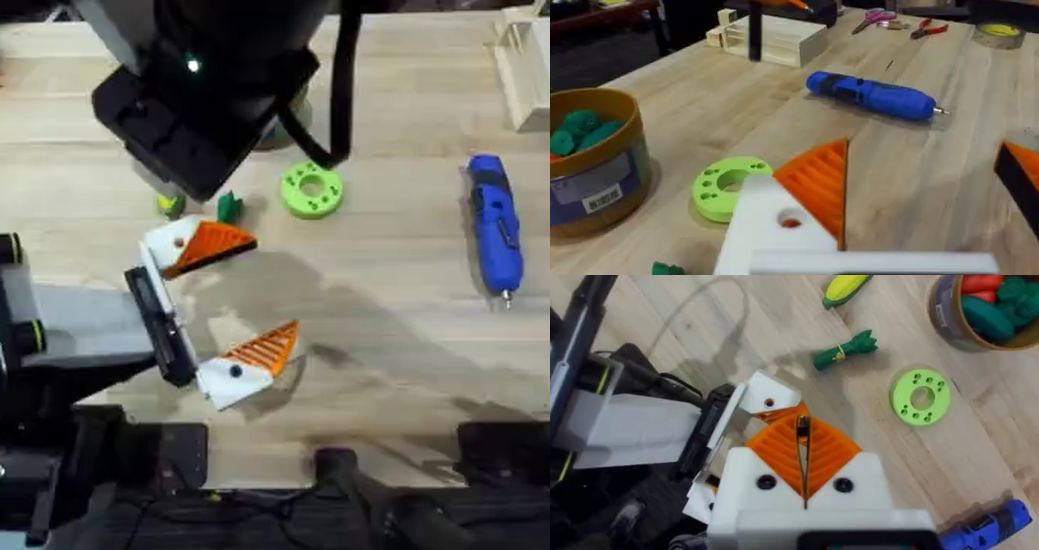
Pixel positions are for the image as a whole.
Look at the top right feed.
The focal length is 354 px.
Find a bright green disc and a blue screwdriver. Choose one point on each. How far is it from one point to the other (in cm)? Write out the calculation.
Bright green disc: at (729, 189), depth ~ 39.8 cm
Blue screwdriver: at (873, 98), depth ~ 52.2 cm
Difference in the image plane ~ 20.8 cm
Depth difference = 52.2 - 39.8 = 12.4 cm
Straight-line distance = sqrt(difference in the image plane**2 + depth difference**2) = sqrt(20.8**2 + 12.4**2) = 24.2 cm
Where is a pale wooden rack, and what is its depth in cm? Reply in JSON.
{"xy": [770, 37], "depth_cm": 69.6}
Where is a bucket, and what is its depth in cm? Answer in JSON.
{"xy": [580, 171], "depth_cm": 30.2}
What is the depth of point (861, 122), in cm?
52.3
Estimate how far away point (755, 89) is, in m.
0.602
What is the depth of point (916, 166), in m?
0.440
